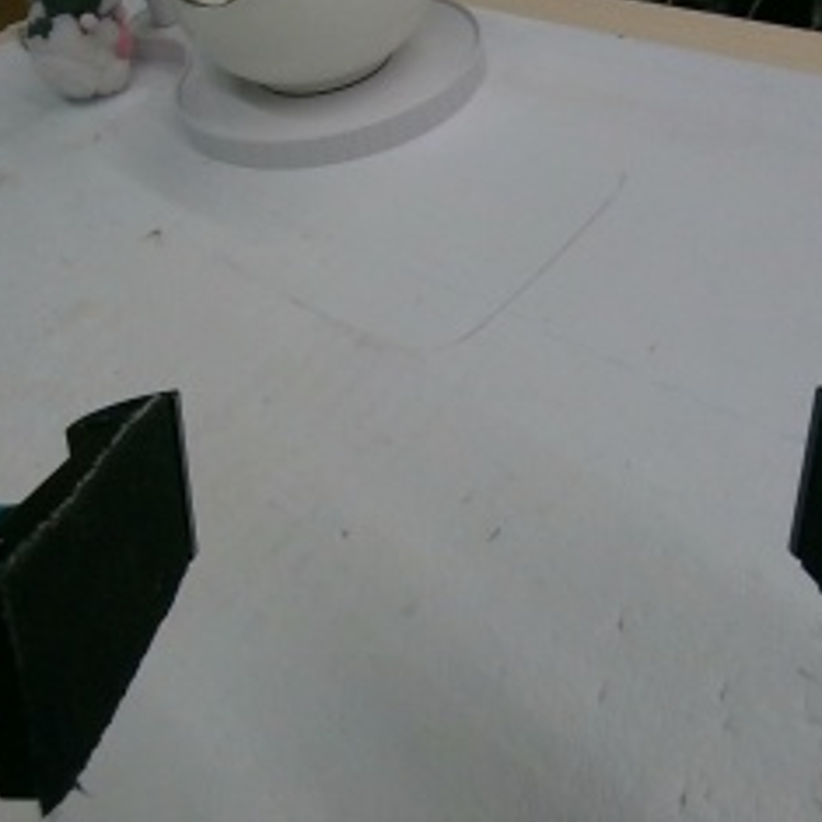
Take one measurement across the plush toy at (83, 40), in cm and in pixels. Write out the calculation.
True size ≈ 5.6 cm
Opposite edges: (26, 40), (131, 40)
Size in the image = 131 - 26 = 105 px
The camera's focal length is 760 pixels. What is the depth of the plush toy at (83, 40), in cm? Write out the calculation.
Depth = focal length * true size / size in the image = 760 * 5.6 / 105 = 40.5 cm
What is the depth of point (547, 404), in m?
0.247
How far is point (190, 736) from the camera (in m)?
0.195
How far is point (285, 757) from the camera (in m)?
0.188
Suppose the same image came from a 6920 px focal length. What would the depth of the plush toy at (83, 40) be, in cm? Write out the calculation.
Depth = focal length * true size / size in the image = 6920 * 5.6 / 105 = 369.1 cm
